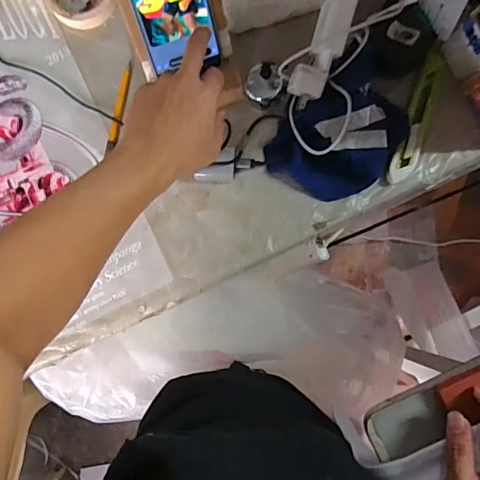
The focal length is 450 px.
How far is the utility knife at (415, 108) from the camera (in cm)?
51.8
